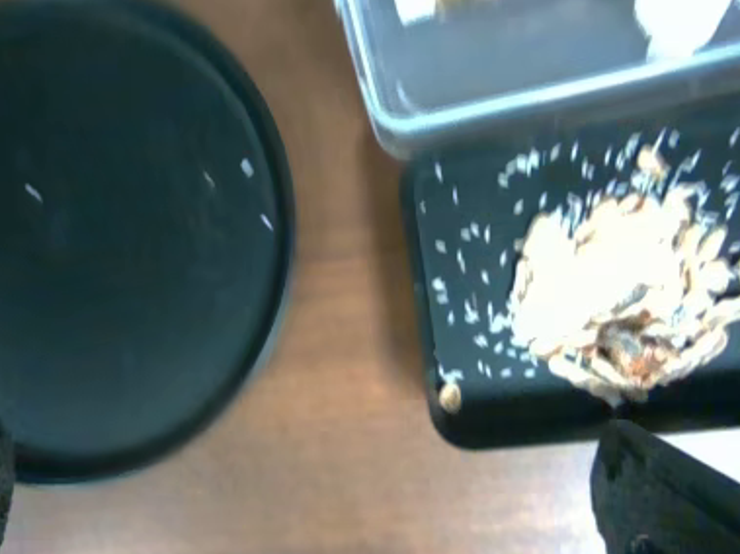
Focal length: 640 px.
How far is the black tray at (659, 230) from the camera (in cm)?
39.2
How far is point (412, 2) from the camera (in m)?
0.402
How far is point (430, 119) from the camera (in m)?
0.326
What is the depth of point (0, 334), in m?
0.472
